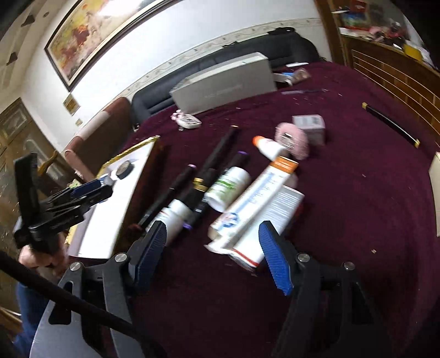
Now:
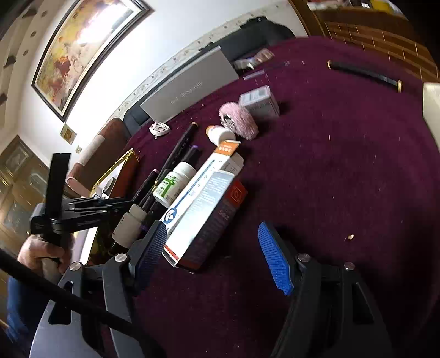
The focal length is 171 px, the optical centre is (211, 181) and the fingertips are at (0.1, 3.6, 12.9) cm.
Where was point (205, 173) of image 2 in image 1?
[266, 185]
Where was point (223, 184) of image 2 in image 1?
[293, 200]
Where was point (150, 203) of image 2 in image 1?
[195, 201]
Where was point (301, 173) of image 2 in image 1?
[345, 201]
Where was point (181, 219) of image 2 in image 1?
[250, 225]
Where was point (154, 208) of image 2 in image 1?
[202, 207]
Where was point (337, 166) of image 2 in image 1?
[370, 200]
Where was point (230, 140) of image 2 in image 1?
[285, 157]
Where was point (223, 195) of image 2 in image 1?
[296, 212]
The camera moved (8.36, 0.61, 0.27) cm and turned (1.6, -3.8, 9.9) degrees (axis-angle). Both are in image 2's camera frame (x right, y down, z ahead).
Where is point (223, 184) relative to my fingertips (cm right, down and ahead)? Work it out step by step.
In image 1: (293, 200)
Lens distortion: too large to triangulate
Depth: about 14.8 cm
Right of the camera = (x - centre x) * depth / focal length = (223 - 211) * 14.8 / 171 = 1.0 cm
Down from the camera = (y - centre y) * depth / focal length = (184 - 181) * 14.8 / 171 = 0.3 cm
Offset = (right, down, depth) - fingertips = (1.0, 0.3, 14.8) - (0.1, 3.6, 12.9) = (0.9, -3.3, 1.9) cm
Is that point where the fingertips would close? no
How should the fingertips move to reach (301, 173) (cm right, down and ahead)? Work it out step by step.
In image 1: (345, 201)
Lens distortion: too large to triangulate
Depth: about 13.5 cm
Right of the camera: about 8.0 cm
Down from the camera: about -0.7 cm
Offset = (right, down, depth) - fingertips = (8.0, -0.7, 13.5) - (0.1, 3.6, 12.9) = (7.9, -4.3, 0.6) cm
Is that point where the fingertips would close? no
